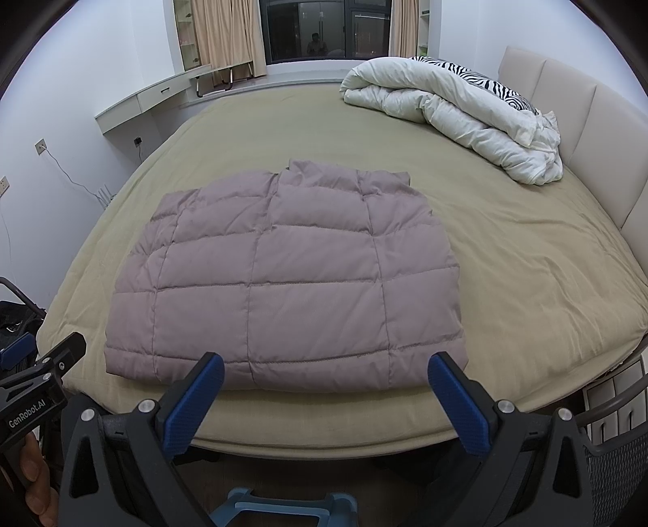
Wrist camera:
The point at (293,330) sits 9.6 in from the camera.
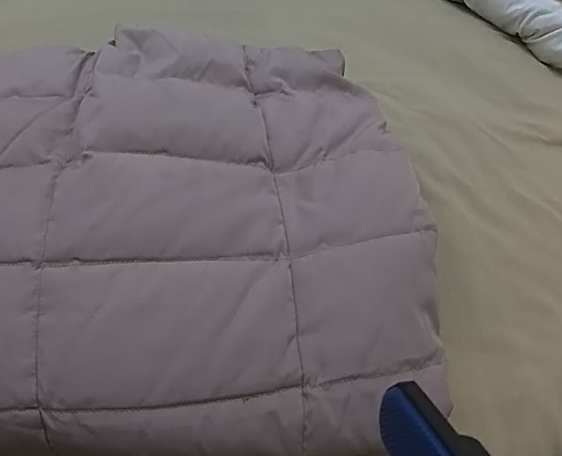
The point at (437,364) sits 11.0 in from the camera.
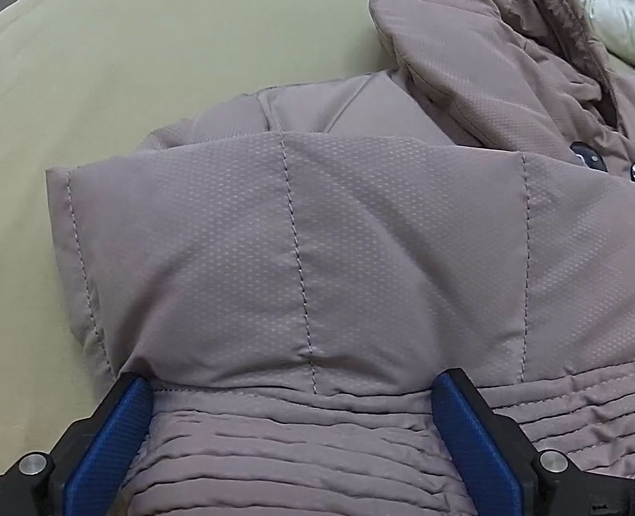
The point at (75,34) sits 9.2 in from the camera.
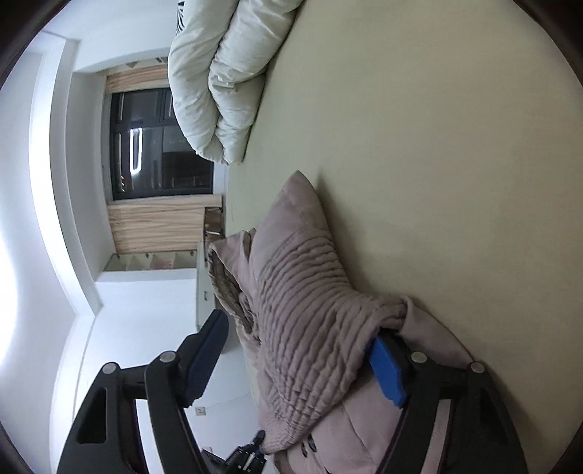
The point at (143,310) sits 84.3 in from the camera.
